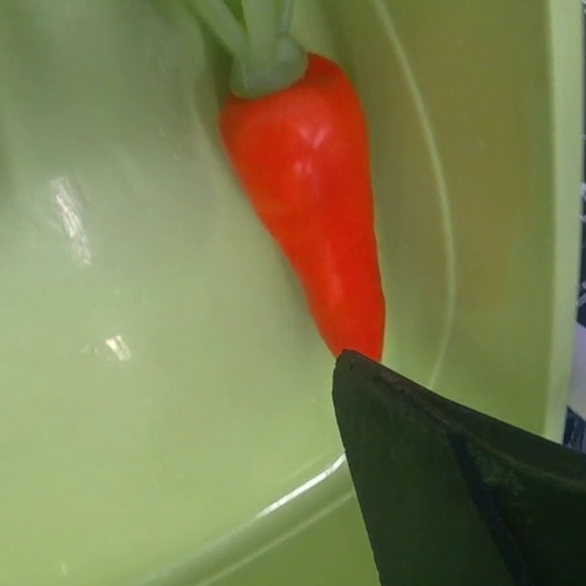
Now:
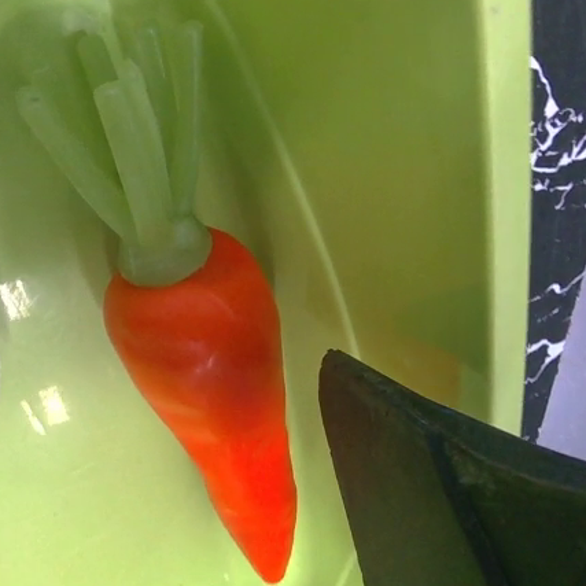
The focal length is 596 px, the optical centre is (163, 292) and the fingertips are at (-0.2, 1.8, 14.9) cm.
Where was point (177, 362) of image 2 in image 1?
[278, 168]
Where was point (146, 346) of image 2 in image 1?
[251, 152]
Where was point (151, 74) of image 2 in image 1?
out of view
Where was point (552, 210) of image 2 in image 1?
out of view
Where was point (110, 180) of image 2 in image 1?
[226, 0]
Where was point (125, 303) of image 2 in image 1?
[235, 114]
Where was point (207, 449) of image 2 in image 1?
[303, 248]
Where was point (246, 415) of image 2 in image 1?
[337, 212]
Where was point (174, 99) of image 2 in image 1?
out of view
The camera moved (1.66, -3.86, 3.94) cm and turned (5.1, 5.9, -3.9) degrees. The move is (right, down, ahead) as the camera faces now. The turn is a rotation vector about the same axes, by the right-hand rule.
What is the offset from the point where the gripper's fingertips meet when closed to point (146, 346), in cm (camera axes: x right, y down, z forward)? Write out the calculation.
In image 1: (251, 152)
Lens distortion: small
With the camera's turn undone = (251, 152) rotated by (-5.1, -5.9, 3.9) degrees = (195, 212)
Shift in y = 212 - 346 = -134 px
Pixels from centre = 212 - 292 = -80 px
Depth = (focal length * move down - pixels from centre * move ahead) / shift = (596 * (-3.86) - (-80) * 3.94) / (-134) = (-2300.56 - (-315.2)) / (-134) = -1985.36 / (-134) = 14.8 cm
Right of the camera = (x - centre x) * depth / focal length = (146 - 163) * 14.8 / 596 = -0.4 cm
Down from the camera = (y - centre y) * depth / focal length = (346 - 292) * 14.8 / 596 = 1.3 cm
From the fingertips = (right, down, depth) - fingertips = (-0.4, 1.3, 14.8) - (-0.2, 1.8, 14.9) = (-0.2, -0.5, -0.1) cm
Would closing now pinch that exact spot? yes
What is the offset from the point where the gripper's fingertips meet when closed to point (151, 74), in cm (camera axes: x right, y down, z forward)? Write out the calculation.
In image 1: out of view, so can't triangulate
Estimated depth ≈ 13.4 cm
Right of the camera = (x - centre x) * depth / focal length = (151 - 163) * 13.4 / 596 = -0.3 cm
Down from the camera = (y - centre y) * depth / focal length = (74 - 292) * 13.4 / 596 = -4.9 cm
From the fingertips = (right, down, depth) - fingertips = (-0.3, -4.9, 13.4) - (-0.2, 1.8, 14.9) = (-0.1, -6.7, -1.5) cm
Would closing now pinch that exact spot? no
